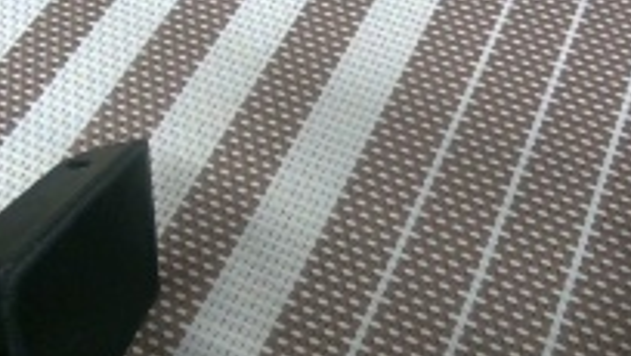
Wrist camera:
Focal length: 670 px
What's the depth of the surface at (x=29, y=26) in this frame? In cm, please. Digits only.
12.8
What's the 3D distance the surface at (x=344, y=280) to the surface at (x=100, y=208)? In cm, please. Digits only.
4.0
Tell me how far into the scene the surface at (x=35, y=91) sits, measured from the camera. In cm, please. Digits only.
12.2
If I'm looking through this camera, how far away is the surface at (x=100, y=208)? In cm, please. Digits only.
7.6
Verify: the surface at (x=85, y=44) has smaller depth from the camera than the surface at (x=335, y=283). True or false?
false
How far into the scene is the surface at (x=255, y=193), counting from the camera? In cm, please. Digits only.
11.0
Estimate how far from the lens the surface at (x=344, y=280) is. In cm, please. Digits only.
10.3
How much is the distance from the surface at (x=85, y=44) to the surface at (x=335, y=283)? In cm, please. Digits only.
6.5
